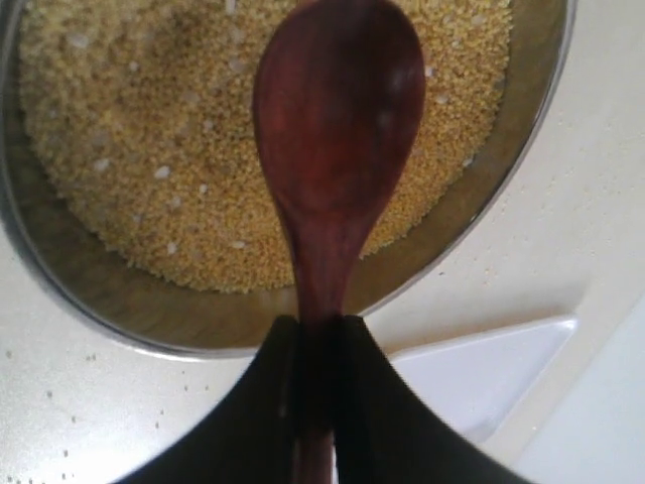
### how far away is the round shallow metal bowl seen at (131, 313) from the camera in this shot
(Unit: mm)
About 122 mm from the camera.

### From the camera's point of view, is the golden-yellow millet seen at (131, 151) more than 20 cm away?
No

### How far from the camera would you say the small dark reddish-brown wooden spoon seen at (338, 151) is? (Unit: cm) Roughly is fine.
Close to 10 cm.

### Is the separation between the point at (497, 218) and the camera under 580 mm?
Yes

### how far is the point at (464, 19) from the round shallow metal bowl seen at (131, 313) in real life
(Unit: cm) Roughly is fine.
I'd say 12 cm.

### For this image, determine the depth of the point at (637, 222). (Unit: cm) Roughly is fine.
Approximately 41 cm.

